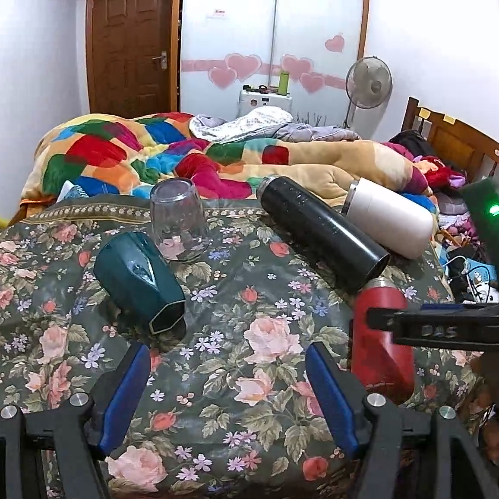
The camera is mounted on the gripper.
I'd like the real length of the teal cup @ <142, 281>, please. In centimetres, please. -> approximately 10.2 centimetres
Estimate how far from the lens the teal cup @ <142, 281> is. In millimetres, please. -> approximately 223 millimetres
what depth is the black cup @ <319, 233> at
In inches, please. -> approximately 11.7 inches
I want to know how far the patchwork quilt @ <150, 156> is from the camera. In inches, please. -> approximately 30.4 inches
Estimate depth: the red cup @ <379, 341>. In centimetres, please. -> approximately 18.9 centimetres
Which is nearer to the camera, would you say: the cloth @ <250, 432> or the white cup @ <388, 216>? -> the cloth
